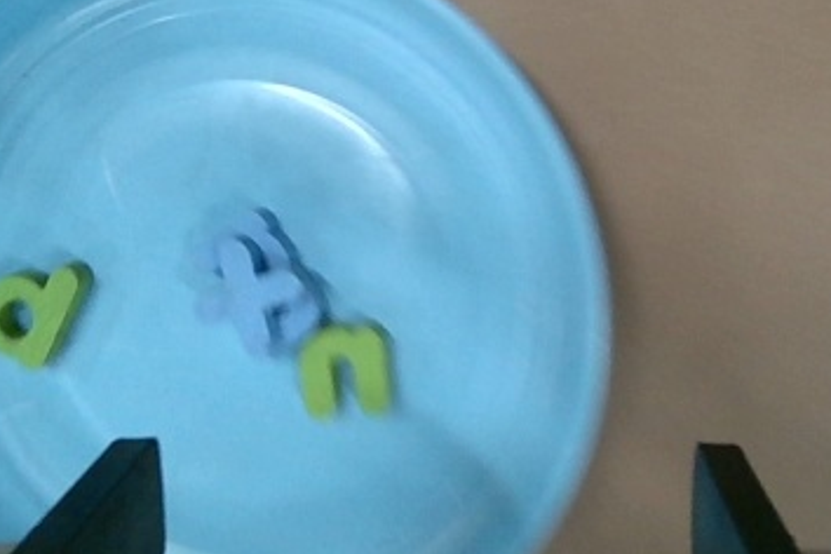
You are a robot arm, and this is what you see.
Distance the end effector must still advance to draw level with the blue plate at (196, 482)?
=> Something like 0.087 m.
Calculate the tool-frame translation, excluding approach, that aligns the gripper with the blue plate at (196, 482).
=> Go 0.071 m to the left and 0.039 m down.
